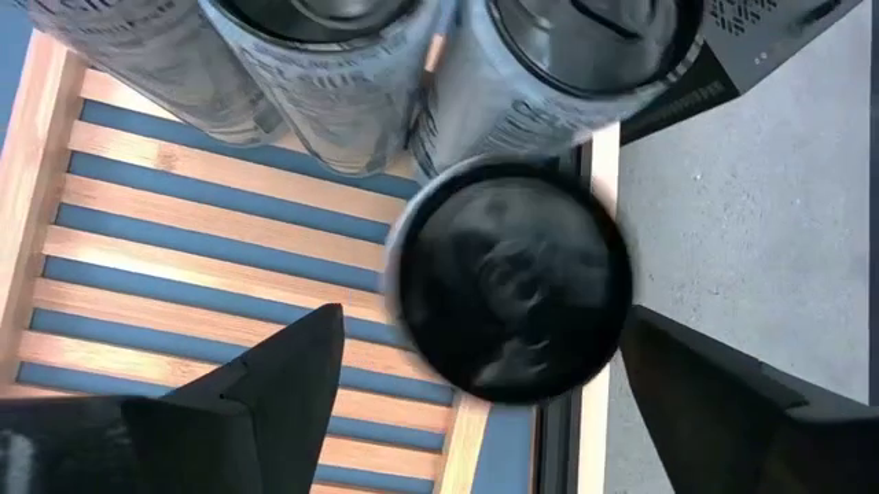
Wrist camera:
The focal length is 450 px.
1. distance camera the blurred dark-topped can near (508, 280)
About 9.5 cm
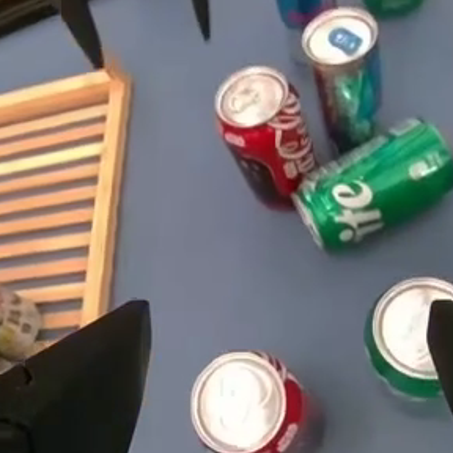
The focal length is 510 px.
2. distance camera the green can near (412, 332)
About 27.4 cm
